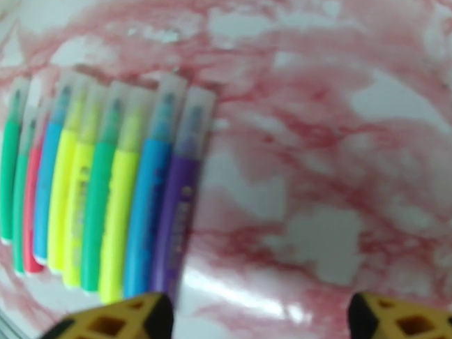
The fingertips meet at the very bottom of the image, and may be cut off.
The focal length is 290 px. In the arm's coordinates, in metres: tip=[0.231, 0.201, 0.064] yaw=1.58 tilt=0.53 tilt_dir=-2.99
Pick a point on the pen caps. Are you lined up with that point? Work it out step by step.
Pen caps: at (167, 103)
Where the gripper would land: (277, 266)
Offset right in the picture ≈ -0.058 m
Offset up in the picture ≈ 0.089 m
Picture right, in the arm's axes = (cos(yaw), sin(yaw)) = (cos(1.58), sin(1.58)) = (-0.009, 1.000)
Picture up, in the arm's axes = (-sin(yaw), cos(yaw)) = (-1.000, -0.009)
Move = offset right × picture right + offset up × picture up = -0.058 × (-0.009, 1.000) + 0.089 × (-1.000, -0.009) = (-0.088, -0.059) m
Goal = tip + move = (0.231, 0.201) + (-0.088, -0.059) = (0.143, 0.142) m
Length of the move = √((-0.088)² + (-0.059)²) = 0.106 m
Lined up (within 0.02 m)? 0.106 ≥ 0.02, so no
